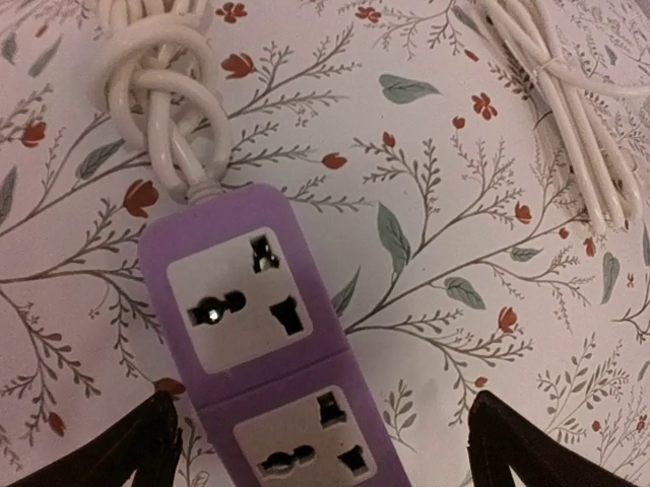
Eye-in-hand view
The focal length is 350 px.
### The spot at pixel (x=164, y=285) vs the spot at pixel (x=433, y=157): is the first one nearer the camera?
yep

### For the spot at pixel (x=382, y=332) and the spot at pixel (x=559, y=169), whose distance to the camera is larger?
the spot at pixel (x=559, y=169)

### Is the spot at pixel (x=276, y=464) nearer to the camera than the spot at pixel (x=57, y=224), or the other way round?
the spot at pixel (x=276, y=464)

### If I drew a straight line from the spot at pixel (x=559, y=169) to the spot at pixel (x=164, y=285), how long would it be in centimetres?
around 20.1 centimeters

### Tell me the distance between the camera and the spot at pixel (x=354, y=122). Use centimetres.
around 14.7 centimeters

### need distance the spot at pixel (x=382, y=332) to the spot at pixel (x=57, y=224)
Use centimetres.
around 14.1 centimeters

